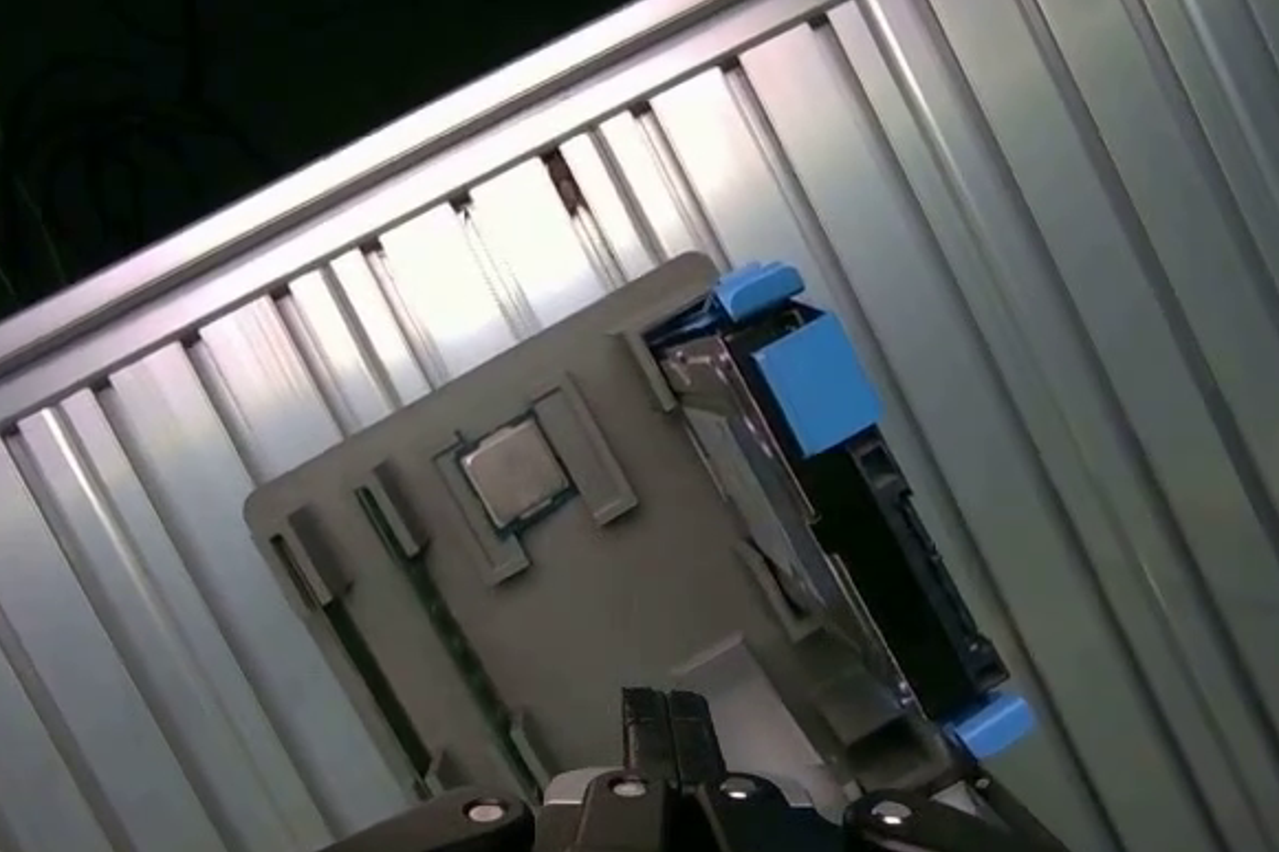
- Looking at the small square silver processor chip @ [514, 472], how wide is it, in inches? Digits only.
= 1.2
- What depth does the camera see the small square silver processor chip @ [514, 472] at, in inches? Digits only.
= 13.1
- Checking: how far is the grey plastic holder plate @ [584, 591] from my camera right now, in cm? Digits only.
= 34.1
